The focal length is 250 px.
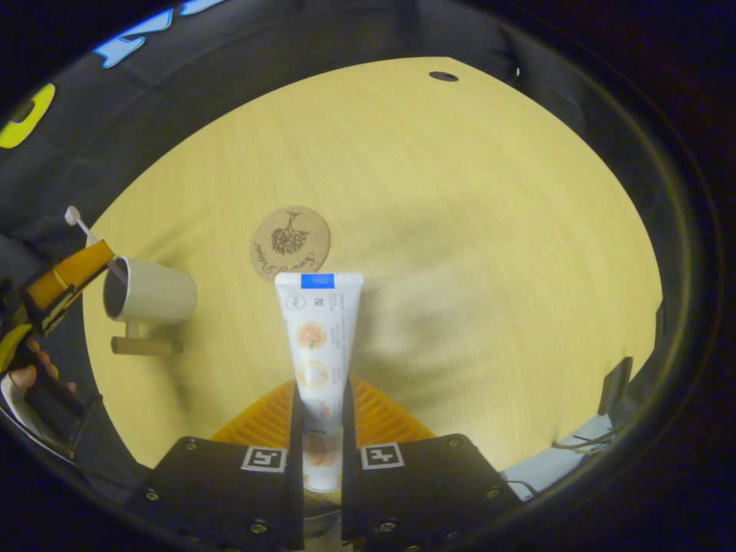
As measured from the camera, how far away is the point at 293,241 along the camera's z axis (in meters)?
0.246

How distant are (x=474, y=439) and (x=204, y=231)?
40.6cm

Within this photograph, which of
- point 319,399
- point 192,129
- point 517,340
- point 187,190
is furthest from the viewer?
point 192,129

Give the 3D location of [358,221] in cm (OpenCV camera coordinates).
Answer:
(-0.8, -6.0, 24.3)

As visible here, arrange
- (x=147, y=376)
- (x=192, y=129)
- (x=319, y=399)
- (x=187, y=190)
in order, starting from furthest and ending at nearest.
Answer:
(x=192, y=129), (x=187, y=190), (x=147, y=376), (x=319, y=399)

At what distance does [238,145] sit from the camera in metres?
0.307

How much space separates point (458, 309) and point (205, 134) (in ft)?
1.721

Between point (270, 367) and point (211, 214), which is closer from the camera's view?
point (270, 367)

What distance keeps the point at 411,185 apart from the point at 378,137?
93 mm

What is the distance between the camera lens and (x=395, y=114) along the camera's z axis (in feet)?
0.904

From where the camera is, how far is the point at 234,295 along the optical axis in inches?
9.42

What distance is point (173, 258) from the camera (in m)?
0.266

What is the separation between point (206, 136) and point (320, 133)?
0.830 feet

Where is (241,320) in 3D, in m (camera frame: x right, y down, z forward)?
(-0.128, 0.050, 0.232)

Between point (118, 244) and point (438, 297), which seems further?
point (118, 244)

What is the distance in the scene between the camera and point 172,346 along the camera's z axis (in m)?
0.232

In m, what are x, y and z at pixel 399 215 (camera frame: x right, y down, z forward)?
(0.032, -0.067, 0.239)

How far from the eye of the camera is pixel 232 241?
0.257 meters

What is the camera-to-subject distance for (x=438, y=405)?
191mm

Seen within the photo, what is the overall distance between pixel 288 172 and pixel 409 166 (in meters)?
0.140

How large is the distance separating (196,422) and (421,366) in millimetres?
276

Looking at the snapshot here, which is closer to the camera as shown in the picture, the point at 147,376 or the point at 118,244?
the point at 147,376

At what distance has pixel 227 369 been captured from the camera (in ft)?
0.720
